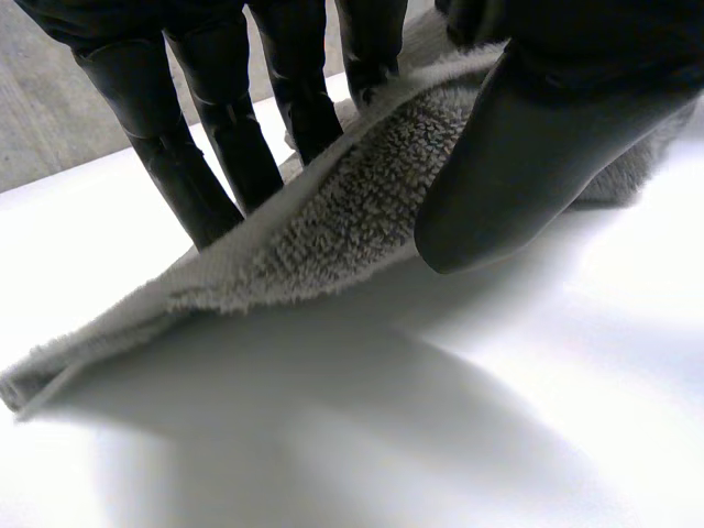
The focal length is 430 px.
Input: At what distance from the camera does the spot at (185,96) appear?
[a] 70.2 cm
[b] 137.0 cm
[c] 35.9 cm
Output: a
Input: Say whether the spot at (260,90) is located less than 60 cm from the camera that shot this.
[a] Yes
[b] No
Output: b
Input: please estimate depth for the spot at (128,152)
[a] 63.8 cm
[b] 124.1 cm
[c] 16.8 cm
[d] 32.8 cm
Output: a
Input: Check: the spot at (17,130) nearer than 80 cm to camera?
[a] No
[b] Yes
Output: b
